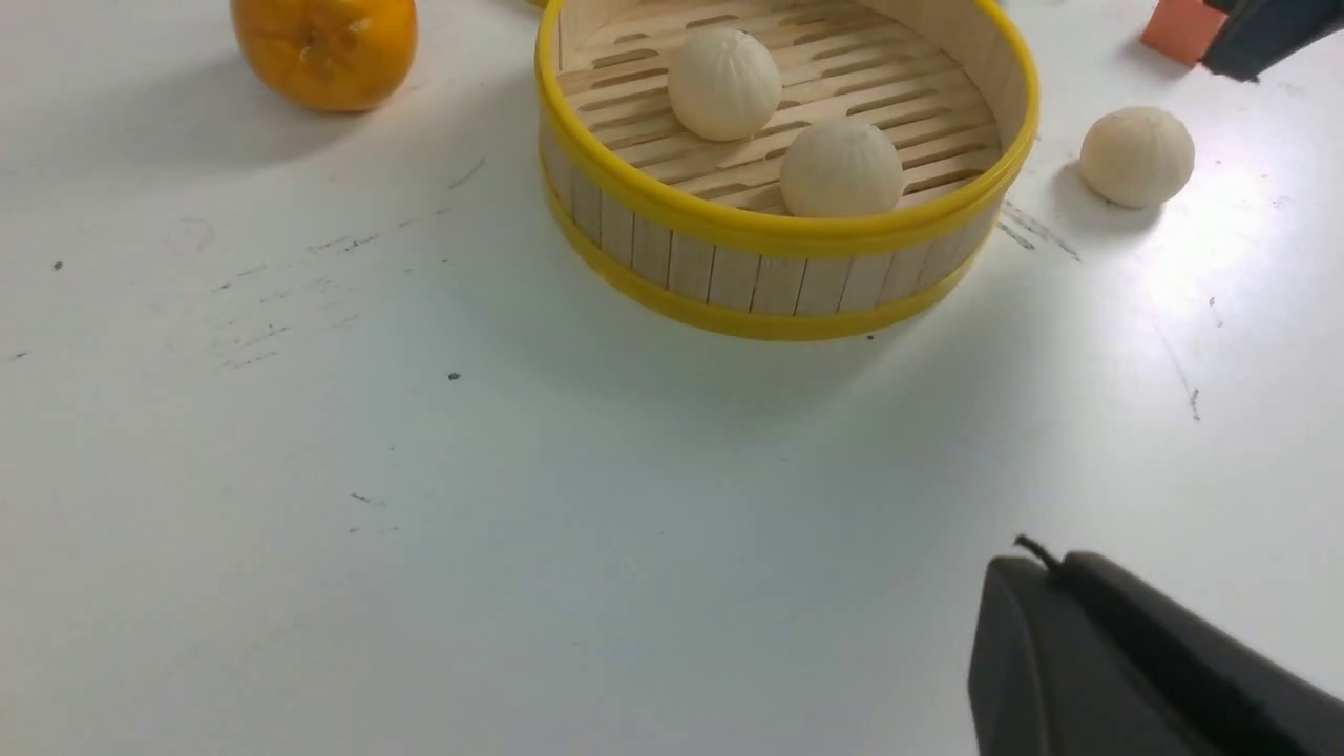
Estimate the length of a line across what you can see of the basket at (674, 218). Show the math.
Actual size ≈ 20.2 cm
Edge pixels: (544, 170), (1019, 170)
Size in the image = 1019 - 544 = 475 px
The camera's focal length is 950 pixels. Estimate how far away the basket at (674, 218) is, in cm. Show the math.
Distance from the camera = focal length * actual size / size in the image = 950 * 20.2 / 475 = 40.4 cm
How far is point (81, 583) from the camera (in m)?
0.327
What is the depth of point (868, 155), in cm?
38.3
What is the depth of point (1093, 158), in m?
0.472
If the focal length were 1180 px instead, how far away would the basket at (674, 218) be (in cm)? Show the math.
Distance from the camera = focal length * actual size / size in the image = 1180 * 20.2 / 475 = 50.2 cm
